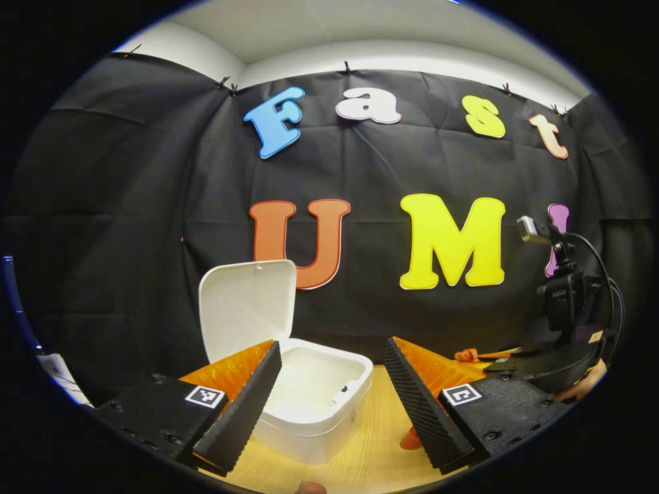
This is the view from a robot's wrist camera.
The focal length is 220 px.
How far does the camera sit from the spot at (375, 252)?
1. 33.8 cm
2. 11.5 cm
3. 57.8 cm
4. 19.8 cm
3
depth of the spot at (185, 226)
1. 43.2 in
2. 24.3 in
2
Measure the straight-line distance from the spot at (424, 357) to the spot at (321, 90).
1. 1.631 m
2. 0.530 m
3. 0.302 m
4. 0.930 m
4
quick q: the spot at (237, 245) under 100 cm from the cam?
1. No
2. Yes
2
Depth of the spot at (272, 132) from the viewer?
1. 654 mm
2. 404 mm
1
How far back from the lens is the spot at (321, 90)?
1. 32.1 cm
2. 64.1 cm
2
